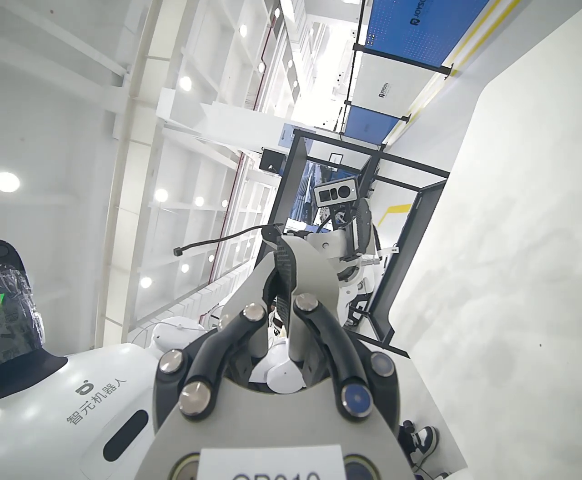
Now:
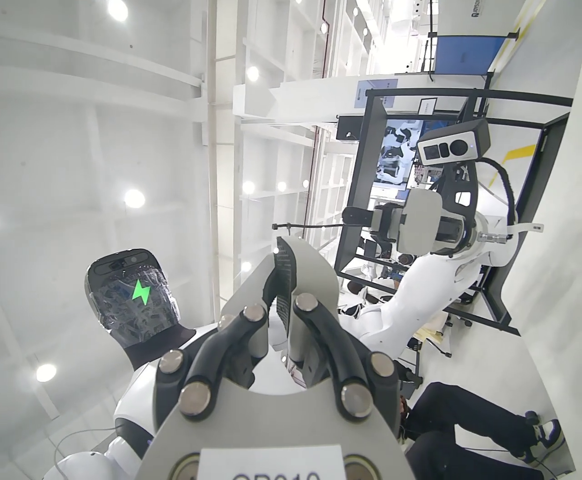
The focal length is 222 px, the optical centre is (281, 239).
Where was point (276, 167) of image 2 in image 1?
[194, 182]
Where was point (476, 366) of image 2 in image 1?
hidden
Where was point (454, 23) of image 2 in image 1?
[365, 98]
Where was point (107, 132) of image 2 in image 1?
out of view
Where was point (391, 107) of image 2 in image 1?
[308, 152]
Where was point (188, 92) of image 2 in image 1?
[107, 78]
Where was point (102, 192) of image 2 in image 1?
out of view
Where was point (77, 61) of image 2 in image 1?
out of view
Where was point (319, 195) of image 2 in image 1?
[236, 217]
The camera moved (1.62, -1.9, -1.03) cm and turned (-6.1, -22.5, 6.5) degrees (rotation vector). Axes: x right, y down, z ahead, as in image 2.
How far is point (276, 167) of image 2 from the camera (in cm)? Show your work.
Same point in image 1: (194, 182)
Lens distortion: small
Corrected for the turn = (194, 182) rotated by (6.1, 22.5, -6.5) degrees = (277, 166)
Disparity in x = 277 - 276 = 1 px, too small to triangulate
Estimated depth ≈ 411.0 cm
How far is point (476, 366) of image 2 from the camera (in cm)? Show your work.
Same point in image 1: hidden, so can't triangulate
Estimated depth ≈ 132.6 cm
